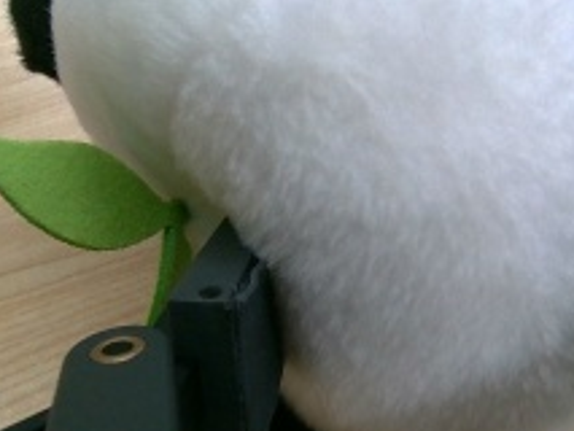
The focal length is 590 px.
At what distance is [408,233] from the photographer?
3.53 inches

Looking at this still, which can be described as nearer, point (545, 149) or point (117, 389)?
point (117, 389)

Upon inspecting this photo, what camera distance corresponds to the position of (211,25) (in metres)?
0.097

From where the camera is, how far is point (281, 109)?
9.3 cm

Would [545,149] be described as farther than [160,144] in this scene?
No

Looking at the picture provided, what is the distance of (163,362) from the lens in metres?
0.070

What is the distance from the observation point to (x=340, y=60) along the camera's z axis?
0.293ft

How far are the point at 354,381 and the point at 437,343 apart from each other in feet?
0.055

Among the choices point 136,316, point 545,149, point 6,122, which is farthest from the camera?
point 6,122

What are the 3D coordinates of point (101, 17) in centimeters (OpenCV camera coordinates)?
(-3.1, -3.4, 10.8)

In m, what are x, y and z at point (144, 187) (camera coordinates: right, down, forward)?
(-0.025, -0.005, 0.113)

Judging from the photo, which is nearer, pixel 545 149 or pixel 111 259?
pixel 545 149

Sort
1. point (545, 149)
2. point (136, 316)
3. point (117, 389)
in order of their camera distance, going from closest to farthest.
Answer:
point (117, 389) < point (545, 149) < point (136, 316)

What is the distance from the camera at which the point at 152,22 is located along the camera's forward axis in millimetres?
102

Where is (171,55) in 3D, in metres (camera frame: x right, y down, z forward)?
(-0.018, -0.026, 0.101)

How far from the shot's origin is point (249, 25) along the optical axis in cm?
9.4

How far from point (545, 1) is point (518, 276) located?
0.043m

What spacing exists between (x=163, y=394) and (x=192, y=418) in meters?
0.013

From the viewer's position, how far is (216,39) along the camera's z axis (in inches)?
3.80

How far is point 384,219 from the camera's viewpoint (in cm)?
9.0

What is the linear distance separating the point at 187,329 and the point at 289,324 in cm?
2.4

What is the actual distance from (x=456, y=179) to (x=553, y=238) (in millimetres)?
18
